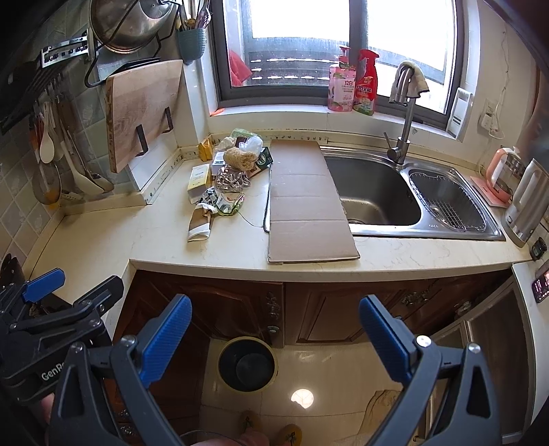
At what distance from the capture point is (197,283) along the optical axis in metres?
0.45

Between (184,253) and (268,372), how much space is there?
782 millimetres

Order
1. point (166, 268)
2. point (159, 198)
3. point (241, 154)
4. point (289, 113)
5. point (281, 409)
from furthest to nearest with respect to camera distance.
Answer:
point (281, 409)
point (289, 113)
point (159, 198)
point (241, 154)
point (166, 268)

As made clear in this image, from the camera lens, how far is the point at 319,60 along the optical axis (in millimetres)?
624

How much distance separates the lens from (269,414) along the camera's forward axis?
2.335 ft

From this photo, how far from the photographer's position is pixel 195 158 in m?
0.68

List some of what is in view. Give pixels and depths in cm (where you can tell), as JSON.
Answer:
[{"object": "steel double sink", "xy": [374, 192], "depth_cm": 72.5}, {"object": "kettle", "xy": [525, 202]}, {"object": "flat cardboard sheet", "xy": [305, 199], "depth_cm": 47.8}, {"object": "round black bin", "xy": [248, 364], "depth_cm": 88.9}]

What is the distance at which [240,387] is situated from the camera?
28.38 inches

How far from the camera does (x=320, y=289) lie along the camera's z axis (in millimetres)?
448

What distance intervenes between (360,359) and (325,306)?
24.98 inches

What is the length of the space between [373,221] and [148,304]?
2.574 ft

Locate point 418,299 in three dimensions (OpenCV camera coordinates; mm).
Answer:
(396, 176, 466)

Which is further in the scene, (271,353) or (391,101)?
(271,353)

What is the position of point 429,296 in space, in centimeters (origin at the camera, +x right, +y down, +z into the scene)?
(44.7, 17.6, 47.3)

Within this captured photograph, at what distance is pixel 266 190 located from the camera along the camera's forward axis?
1.704 feet

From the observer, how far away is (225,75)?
66.8 cm

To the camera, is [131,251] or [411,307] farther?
[411,307]

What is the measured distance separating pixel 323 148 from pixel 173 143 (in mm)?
537
